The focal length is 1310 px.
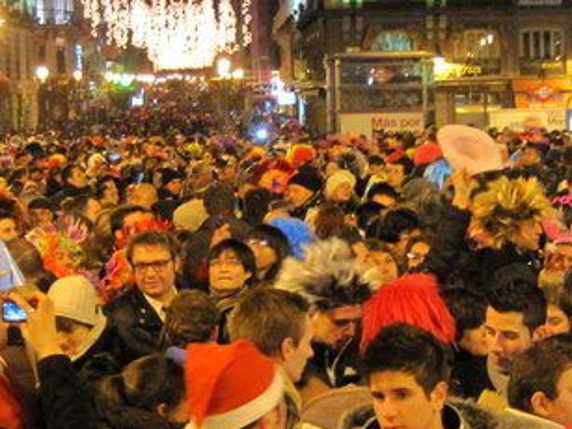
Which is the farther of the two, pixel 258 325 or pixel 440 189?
pixel 440 189

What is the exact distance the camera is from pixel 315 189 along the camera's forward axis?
11667 millimetres

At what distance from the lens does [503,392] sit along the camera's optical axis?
5.01m

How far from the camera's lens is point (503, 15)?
164 feet

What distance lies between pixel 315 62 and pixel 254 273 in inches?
1856

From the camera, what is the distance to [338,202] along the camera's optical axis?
10.5 m

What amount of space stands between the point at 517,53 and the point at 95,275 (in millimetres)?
43254

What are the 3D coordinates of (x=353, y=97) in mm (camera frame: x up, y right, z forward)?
(2934, 1687, 33028)

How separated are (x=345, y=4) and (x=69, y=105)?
3054 centimetres

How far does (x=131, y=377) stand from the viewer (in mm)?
4575

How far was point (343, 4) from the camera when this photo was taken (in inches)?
1962

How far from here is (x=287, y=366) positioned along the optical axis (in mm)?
4826

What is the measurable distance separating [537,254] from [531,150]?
9.23 metres

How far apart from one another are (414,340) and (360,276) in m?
1.71

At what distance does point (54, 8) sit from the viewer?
77840 millimetres

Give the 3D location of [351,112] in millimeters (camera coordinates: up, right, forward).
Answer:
(2542, 1630, 32836)

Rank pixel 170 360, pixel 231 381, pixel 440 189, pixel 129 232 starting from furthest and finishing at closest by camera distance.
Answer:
1. pixel 440 189
2. pixel 129 232
3. pixel 170 360
4. pixel 231 381

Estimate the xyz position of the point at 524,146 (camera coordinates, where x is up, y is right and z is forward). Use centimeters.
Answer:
(95, 334, 1819)

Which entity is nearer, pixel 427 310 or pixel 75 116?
pixel 427 310

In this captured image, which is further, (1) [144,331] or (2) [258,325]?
(1) [144,331]

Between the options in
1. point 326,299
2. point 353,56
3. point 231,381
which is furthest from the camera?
point 353,56

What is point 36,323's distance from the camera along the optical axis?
5149mm

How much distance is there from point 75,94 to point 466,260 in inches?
2958
